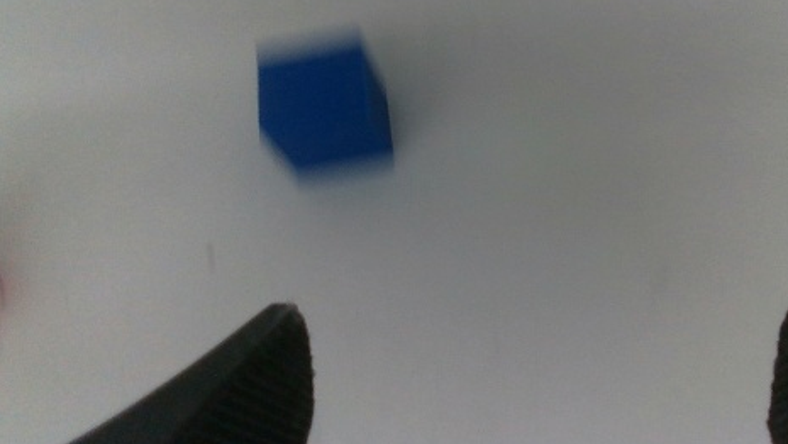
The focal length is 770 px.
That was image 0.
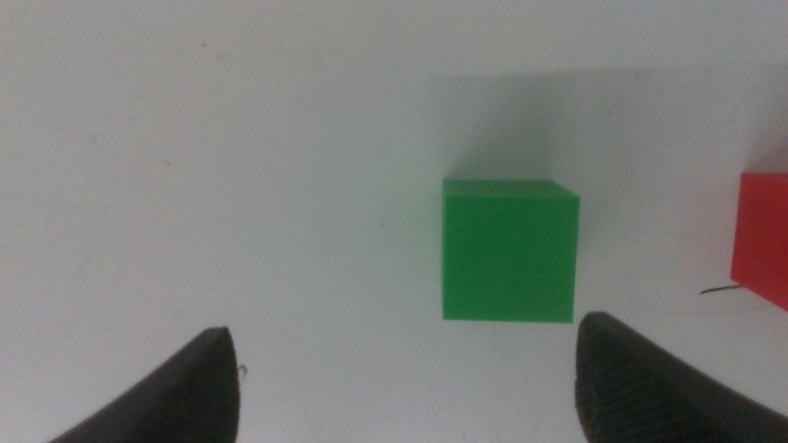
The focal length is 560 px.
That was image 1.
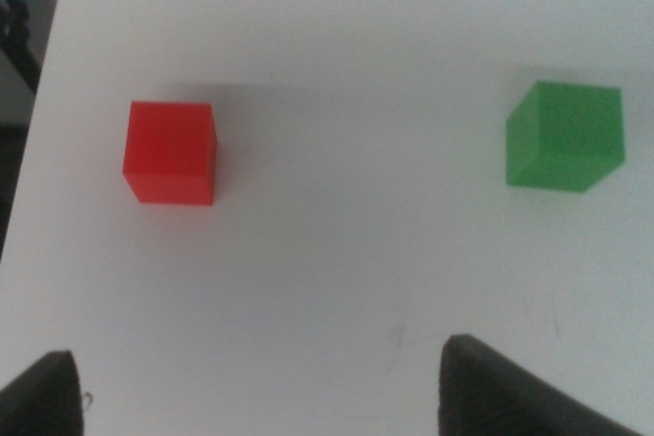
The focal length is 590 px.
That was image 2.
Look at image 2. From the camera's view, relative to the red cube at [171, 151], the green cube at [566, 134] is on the right.
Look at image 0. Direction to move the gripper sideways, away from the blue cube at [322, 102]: right.
